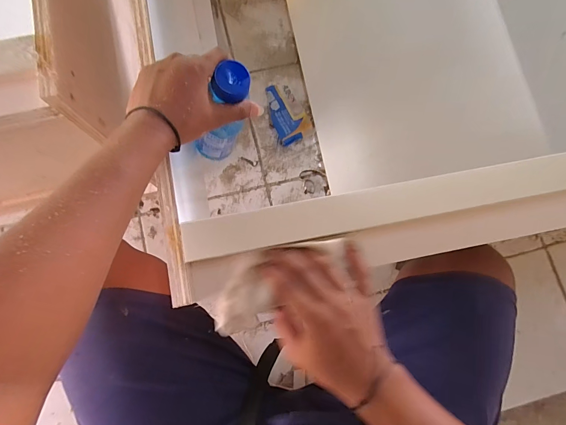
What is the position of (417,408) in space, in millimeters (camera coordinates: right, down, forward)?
(118, 172, 278)

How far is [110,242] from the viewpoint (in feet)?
0.828

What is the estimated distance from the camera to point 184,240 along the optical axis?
321 millimetres

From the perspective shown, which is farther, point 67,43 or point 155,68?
point 67,43

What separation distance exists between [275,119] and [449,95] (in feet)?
1.248

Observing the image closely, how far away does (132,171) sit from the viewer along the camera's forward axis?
0.269 meters

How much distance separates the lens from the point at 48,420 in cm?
64.8

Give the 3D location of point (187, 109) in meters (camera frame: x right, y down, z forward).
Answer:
(-0.094, -0.100, 0.310)

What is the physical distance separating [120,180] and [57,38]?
25.9 centimetres

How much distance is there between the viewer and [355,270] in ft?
1.059

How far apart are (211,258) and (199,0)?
0.831m

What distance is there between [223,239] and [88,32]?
399 mm

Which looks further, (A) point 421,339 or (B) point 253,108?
(A) point 421,339

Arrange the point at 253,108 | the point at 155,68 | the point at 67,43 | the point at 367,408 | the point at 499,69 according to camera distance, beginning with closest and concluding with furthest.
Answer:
the point at 367,408 < the point at 155,68 < the point at 253,108 < the point at 67,43 < the point at 499,69

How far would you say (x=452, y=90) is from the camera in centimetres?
65.4

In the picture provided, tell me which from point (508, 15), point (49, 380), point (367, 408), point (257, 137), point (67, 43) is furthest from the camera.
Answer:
point (508, 15)

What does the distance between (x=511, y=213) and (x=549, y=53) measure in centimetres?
81.8

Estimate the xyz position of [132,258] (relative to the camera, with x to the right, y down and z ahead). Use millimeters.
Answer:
(-219, 67, 460)

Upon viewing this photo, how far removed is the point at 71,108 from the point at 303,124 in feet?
1.672

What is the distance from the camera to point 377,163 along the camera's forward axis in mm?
705

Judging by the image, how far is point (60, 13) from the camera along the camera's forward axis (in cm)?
39.9

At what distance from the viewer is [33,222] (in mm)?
217

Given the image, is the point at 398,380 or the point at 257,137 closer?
the point at 398,380
